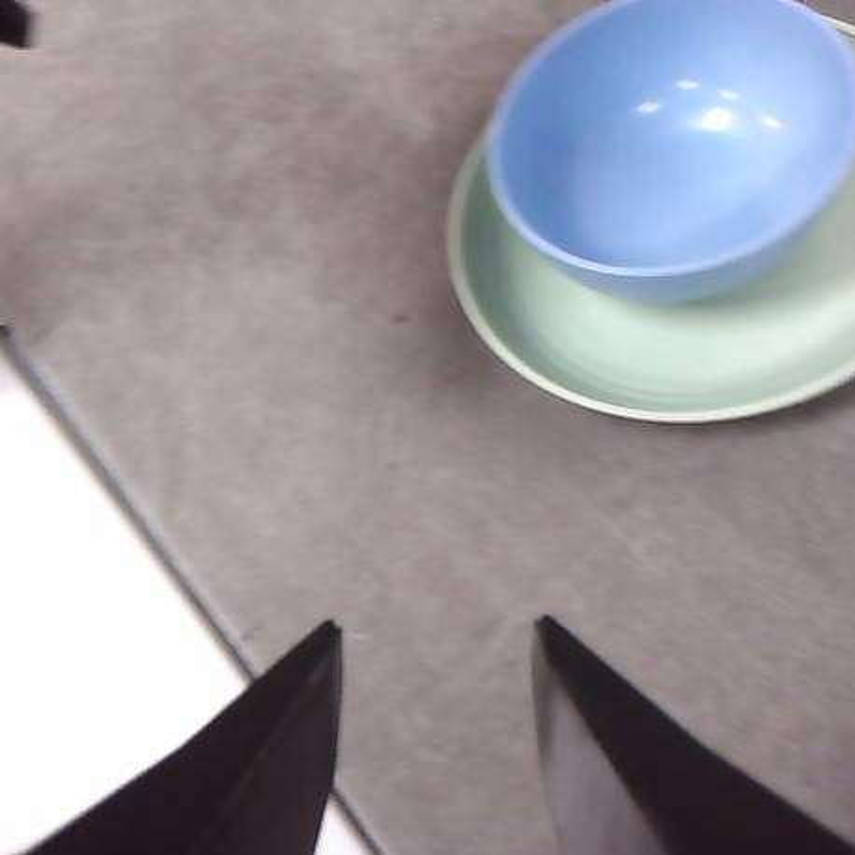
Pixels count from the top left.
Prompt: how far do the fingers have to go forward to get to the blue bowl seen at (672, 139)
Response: Approximately 28.8cm

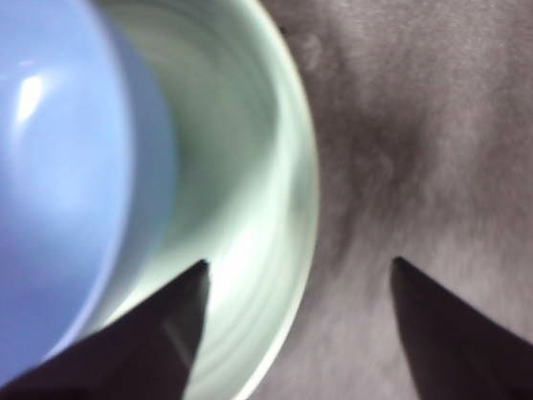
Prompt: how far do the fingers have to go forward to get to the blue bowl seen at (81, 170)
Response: Approximately 7.9cm

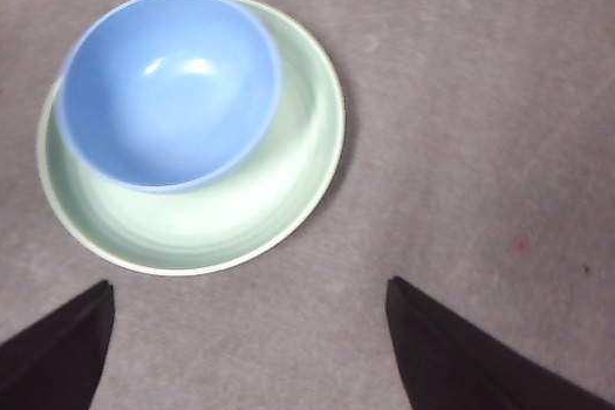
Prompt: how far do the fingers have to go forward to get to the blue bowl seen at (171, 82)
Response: Approximately 28.1cm

